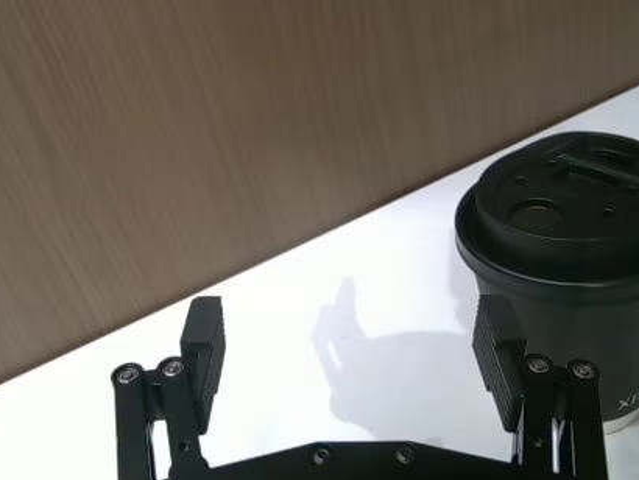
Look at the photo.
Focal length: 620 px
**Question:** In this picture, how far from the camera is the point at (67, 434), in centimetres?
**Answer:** I'd estimate 33.4 cm.

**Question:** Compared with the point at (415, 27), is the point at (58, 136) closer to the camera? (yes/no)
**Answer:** yes

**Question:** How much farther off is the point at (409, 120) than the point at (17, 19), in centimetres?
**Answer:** Around 13.4 cm, I think.

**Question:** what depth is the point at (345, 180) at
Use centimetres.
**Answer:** Roughly 42.4 cm.

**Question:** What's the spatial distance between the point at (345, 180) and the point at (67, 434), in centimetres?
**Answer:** Straight line: 22.8 cm.

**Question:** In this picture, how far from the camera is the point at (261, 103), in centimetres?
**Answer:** Estimated at 37.1 cm.

